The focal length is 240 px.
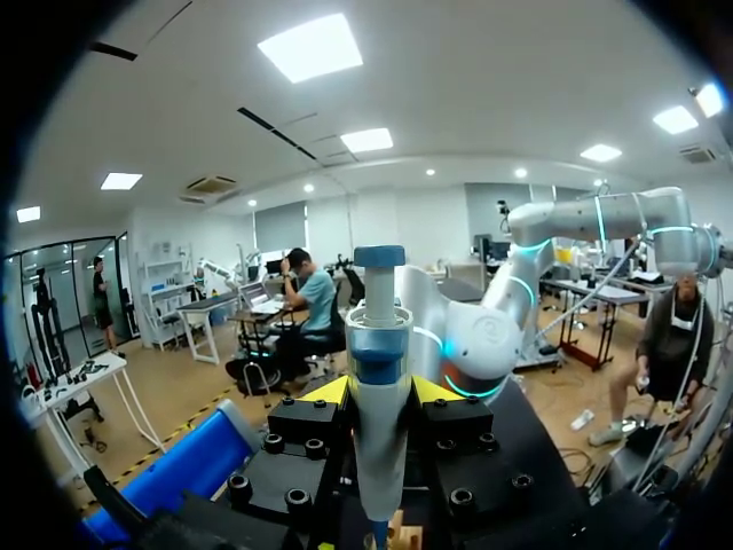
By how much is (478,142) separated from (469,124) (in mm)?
616

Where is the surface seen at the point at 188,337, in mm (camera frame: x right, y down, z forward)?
(-2568, 688, 2511)

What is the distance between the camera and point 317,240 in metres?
5.49

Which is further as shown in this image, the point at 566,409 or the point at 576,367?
the point at 576,367

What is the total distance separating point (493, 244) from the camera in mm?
4759

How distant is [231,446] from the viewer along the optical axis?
205mm

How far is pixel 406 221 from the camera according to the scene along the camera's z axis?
16.782 feet

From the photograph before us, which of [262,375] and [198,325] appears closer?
[262,375]

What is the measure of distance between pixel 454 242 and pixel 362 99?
384.8cm

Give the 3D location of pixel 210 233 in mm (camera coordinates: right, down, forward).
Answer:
(-3737, -1191, 4395)

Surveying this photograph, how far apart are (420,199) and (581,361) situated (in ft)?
14.32

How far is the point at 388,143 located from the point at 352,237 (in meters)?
2.80

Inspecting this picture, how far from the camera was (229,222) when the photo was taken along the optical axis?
5.02 m

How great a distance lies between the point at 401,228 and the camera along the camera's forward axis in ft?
16.87

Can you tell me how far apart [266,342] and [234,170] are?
253.8 centimetres

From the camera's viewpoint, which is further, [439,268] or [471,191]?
[471,191]

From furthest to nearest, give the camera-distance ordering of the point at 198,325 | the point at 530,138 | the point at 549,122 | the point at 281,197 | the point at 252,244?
the point at 252,244 → the point at 281,197 → the point at 198,325 → the point at 530,138 → the point at 549,122

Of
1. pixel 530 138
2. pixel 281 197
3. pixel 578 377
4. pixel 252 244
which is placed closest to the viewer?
pixel 578 377

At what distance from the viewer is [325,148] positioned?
2.87 meters

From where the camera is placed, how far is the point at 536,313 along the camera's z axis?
209.5cm

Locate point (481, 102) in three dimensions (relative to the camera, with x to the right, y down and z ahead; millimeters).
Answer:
(1051, -1871, 1780)

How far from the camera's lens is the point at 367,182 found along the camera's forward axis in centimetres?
459.4

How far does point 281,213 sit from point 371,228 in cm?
234.3
